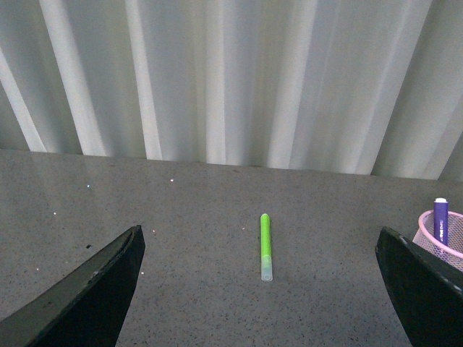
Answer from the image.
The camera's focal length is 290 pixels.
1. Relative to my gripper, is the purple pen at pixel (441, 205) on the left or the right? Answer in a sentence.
For alignment with the purple pen at pixel (441, 205), the direction of travel is right.
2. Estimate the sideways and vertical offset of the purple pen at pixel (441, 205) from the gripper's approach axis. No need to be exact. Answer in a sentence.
In gripper coordinates, pointing the fingers straight at the purple pen at pixel (441, 205) calls for a shift of 0.27 meters to the right and 0.16 meters down.
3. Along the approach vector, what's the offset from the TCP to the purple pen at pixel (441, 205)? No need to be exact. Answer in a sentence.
For the fingertips to be even with the purple pen at pixel (441, 205), the arm must advance 0.24 meters.
